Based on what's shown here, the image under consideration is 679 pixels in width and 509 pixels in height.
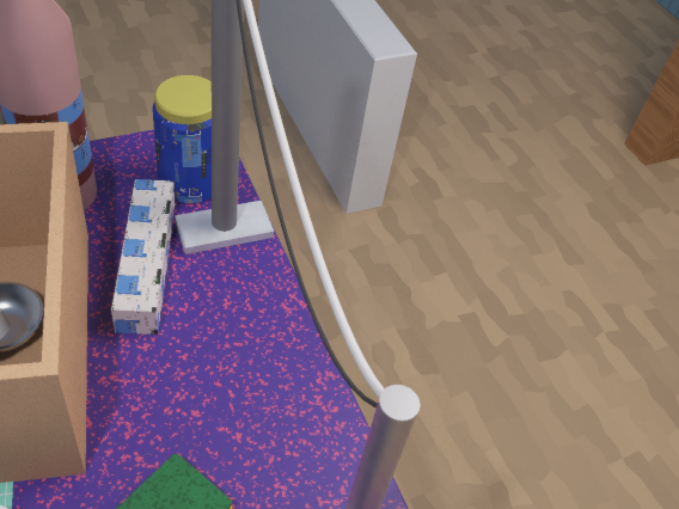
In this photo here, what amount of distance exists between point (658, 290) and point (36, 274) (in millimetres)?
1570

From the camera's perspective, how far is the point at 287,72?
216.8 centimetres

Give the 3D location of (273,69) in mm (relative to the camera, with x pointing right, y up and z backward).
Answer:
(-196, 544, -2280)

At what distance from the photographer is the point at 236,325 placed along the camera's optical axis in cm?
83.3

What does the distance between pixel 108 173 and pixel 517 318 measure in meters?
1.15

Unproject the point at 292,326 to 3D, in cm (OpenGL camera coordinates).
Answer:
(-5.2, -7.9, -84.1)

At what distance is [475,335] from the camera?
179.0 centimetres

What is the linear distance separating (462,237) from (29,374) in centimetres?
152.5

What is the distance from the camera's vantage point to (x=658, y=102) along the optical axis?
7.096ft

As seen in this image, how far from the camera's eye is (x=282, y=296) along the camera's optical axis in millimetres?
867

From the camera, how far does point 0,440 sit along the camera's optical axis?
2.066ft

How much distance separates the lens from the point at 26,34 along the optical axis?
725 mm

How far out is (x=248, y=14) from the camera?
2.065 feet

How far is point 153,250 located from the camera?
0.83 m

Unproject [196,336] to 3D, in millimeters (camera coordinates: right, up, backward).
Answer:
(-152, -87, -817)
